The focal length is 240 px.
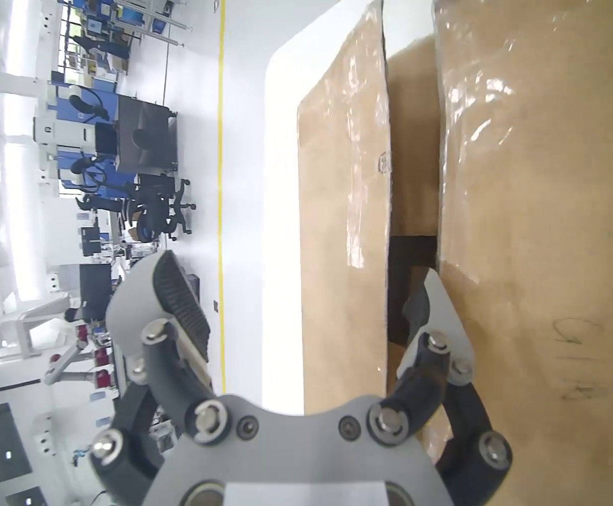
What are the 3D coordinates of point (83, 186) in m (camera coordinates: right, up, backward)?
(-2.763, 0.824, -2.780)

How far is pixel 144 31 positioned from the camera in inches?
100.74

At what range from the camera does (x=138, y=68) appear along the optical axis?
16.047 ft

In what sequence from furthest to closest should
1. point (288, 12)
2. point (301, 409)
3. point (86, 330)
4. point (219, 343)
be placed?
point (86, 330), point (219, 343), point (288, 12), point (301, 409)

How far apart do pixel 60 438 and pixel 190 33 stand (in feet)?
24.67

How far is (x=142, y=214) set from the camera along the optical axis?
3.07 meters

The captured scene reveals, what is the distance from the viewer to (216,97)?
7.177ft

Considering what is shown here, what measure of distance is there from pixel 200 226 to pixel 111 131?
5.842ft

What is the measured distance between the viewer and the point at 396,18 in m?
0.30

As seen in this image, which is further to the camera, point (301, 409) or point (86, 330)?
point (86, 330)

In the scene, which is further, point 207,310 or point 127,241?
point 127,241

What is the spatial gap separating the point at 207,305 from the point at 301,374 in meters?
2.46

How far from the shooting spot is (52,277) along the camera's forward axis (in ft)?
15.27

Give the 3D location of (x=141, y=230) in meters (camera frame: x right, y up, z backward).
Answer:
(-2.261, 0.312, -3.190)

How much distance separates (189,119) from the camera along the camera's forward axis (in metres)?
2.75

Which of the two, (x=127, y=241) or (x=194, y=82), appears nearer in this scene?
(x=194, y=82)

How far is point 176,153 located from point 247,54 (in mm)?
1949

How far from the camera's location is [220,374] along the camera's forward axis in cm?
251.5

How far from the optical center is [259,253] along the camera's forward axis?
179.1 centimetres

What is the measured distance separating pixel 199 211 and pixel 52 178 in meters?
1.96

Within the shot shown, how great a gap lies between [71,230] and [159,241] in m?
2.32

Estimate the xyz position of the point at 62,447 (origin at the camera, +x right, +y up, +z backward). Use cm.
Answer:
(-508.1, -402.9, -420.7)

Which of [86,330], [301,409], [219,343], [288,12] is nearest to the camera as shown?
[301,409]
